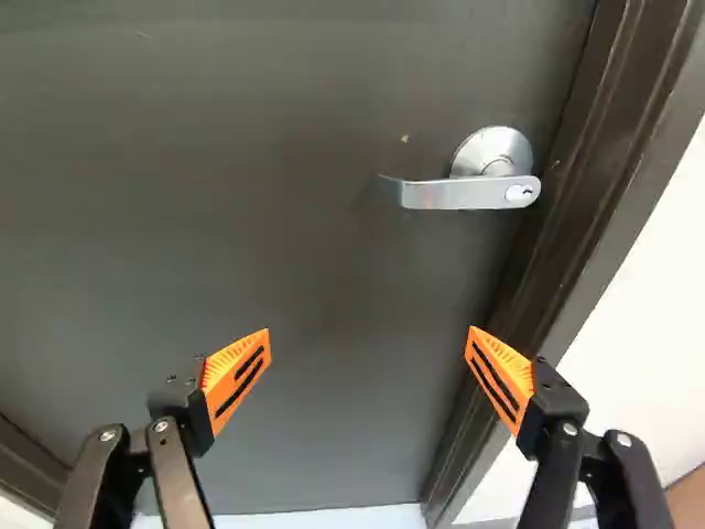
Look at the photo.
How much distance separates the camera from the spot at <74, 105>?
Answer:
around 22.7 cm
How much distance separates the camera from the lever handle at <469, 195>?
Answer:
around 22.4 cm
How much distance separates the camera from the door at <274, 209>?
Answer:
around 29.0 cm
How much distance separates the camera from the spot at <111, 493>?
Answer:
around 8.8 cm
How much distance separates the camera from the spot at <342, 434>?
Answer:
around 55.8 cm
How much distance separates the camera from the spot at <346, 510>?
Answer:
around 78.6 cm
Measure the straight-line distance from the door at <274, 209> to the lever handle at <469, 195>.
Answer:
around 20.0 cm
